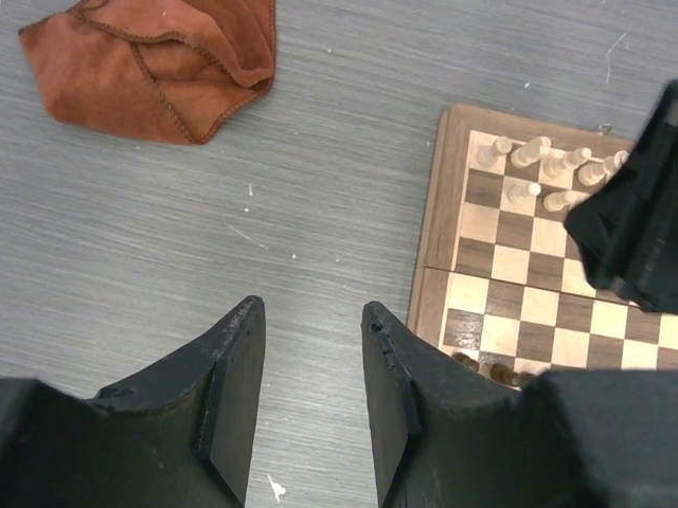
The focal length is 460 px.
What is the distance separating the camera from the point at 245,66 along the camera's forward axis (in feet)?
1.26

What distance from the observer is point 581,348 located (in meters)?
0.38

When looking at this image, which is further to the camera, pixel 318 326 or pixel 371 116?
pixel 371 116

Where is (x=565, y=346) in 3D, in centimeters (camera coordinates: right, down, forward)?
(18.5, 7.6, 38.1)

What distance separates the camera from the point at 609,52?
447 millimetres

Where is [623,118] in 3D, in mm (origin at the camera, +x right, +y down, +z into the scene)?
(268, -128, 441)

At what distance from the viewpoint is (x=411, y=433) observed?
0.223 feet

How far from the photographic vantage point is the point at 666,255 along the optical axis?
0.655 feet

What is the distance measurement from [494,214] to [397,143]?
0.10 metres

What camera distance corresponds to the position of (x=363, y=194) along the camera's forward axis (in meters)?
0.40

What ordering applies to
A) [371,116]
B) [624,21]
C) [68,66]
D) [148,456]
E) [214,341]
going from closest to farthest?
1. [148,456]
2. [214,341]
3. [68,66]
4. [371,116]
5. [624,21]

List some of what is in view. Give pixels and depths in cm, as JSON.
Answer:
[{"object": "rust cloth", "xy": [156, 64], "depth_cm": 34.4}]

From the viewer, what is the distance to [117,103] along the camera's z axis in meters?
0.34

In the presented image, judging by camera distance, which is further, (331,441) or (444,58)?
(444,58)

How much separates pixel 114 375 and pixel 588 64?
19.97 inches

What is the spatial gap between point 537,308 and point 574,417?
0.38 meters

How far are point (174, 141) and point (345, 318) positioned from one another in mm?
204

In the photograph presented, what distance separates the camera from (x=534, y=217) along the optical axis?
390mm
